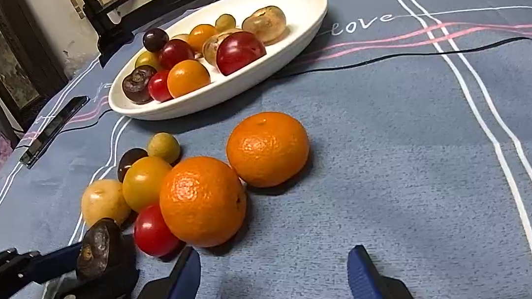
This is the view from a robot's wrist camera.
How far is the white plate from me, looking through this camera?
a. 506 mm
b. 875 mm
c. 292 mm
-> c. 292 mm
Width across the orange at (201, 194), please.
a. 24 mm
b. 43 mm
-> b. 43 mm
In three-dimensional space, how far apart are the orange at (201, 194) and the white plate at (302, 4)?
a. 259 mm
b. 516 mm
c. 130 mm
d. 65 mm
-> a. 259 mm
